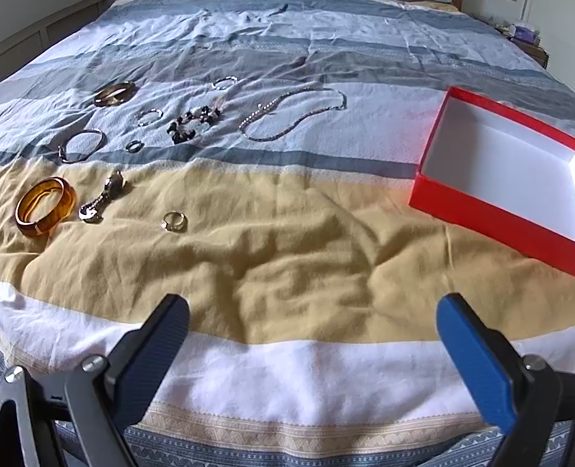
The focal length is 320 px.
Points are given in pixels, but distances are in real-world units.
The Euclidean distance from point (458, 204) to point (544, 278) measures 10.8 cm.
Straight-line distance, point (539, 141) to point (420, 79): 22.0 cm.
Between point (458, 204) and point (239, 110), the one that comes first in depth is point (458, 204).
